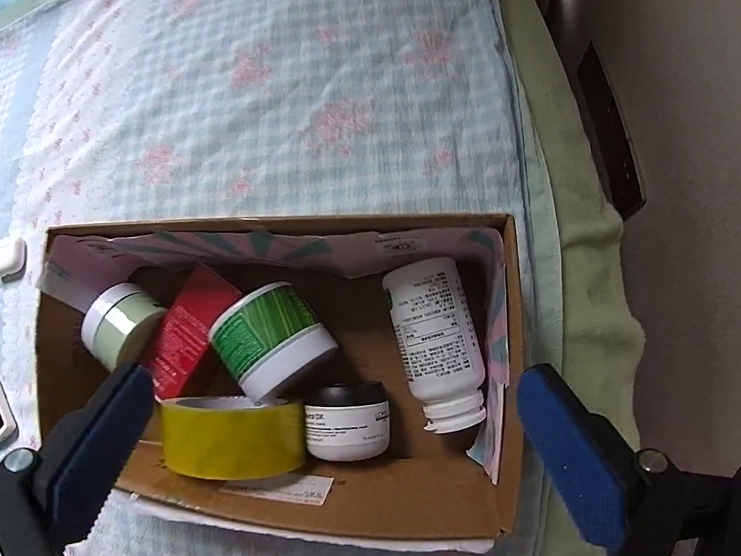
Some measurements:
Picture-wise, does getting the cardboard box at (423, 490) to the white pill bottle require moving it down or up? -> up
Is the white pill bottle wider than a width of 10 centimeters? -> No
